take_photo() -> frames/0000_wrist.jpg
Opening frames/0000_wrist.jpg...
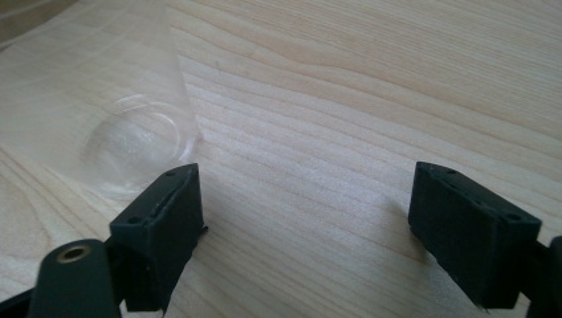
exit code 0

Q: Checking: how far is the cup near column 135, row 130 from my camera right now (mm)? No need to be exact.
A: About 123 millimetres
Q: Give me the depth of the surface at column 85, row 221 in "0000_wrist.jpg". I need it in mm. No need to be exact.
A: About 103 millimetres
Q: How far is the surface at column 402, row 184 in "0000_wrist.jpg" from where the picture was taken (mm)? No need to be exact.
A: About 110 millimetres
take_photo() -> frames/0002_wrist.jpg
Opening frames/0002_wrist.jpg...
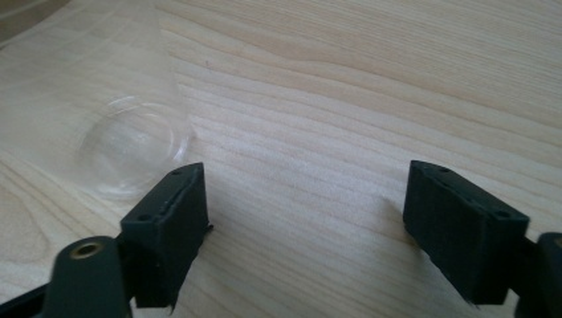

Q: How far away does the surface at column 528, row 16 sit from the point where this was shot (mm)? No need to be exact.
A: About 161 millimetres
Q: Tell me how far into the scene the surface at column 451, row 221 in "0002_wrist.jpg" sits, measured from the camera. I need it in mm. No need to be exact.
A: About 68 millimetres
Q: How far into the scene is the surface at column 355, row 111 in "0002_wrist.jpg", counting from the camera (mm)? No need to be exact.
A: About 129 millimetres
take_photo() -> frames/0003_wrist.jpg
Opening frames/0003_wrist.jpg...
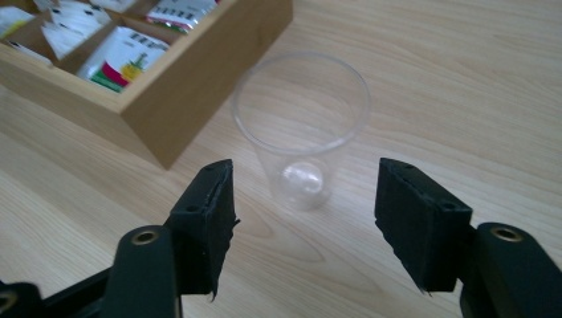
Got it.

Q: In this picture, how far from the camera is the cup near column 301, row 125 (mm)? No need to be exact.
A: About 256 millimetres
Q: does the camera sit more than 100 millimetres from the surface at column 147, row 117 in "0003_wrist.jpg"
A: Yes
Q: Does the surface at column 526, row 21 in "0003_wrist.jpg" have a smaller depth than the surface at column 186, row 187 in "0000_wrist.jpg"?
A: No
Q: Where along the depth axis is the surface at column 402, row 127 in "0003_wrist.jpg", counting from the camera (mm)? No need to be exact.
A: About 246 millimetres
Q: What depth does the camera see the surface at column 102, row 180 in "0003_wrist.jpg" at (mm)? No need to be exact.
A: About 240 millimetres
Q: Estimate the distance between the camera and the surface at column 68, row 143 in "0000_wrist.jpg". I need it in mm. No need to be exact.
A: About 120 millimetres
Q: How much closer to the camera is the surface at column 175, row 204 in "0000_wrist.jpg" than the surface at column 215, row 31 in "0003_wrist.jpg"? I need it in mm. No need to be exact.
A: 156 millimetres
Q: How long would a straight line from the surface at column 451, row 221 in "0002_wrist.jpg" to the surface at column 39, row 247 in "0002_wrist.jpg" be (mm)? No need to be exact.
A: About 130 millimetres
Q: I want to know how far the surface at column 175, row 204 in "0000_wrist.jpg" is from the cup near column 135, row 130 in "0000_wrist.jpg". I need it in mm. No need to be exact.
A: About 69 millimetres
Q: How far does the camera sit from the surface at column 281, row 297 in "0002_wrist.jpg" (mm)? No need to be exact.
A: About 92 millimetres
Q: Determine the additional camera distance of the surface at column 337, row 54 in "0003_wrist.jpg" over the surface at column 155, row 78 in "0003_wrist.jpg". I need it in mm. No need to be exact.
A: About 108 millimetres
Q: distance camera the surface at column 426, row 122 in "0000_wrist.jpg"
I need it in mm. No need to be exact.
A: About 125 millimetres
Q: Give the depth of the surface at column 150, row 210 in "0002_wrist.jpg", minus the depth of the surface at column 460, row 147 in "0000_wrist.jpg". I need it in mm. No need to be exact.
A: -55 millimetres
